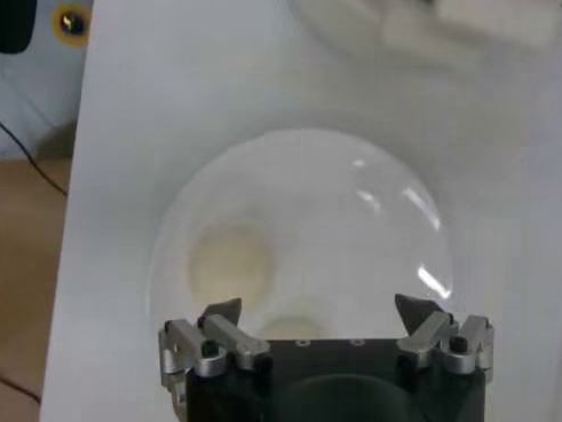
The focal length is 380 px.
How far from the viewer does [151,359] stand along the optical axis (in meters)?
0.377

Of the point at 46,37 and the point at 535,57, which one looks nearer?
the point at 535,57

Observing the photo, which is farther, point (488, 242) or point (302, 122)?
point (488, 242)

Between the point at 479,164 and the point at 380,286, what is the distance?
0.184 metres

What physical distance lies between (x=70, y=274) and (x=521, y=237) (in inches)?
19.59

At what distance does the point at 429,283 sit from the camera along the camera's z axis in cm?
40.6

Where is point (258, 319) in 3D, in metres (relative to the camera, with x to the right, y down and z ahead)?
(-0.023, 0.111, 0.387)

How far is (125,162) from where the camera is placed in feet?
1.206

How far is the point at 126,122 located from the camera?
1.202 feet

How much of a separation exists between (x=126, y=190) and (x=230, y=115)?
0.407ft

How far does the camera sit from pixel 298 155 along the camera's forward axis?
0.373 m

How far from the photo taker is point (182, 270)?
0.365 metres

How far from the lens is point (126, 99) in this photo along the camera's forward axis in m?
0.366

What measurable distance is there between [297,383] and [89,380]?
1.026ft

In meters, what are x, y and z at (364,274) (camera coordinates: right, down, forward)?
(0.091, 0.069, 0.403)

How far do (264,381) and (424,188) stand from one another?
301mm

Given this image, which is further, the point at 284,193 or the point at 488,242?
the point at 488,242

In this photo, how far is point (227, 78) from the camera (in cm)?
37.9

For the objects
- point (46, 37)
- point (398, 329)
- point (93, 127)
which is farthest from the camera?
point (46, 37)

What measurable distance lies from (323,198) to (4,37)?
812 millimetres

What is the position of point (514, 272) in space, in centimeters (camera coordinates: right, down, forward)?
(28.6, 7.5, 44.1)

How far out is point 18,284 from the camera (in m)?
1.080

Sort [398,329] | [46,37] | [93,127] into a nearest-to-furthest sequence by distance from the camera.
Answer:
1. [93,127]
2. [398,329]
3. [46,37]
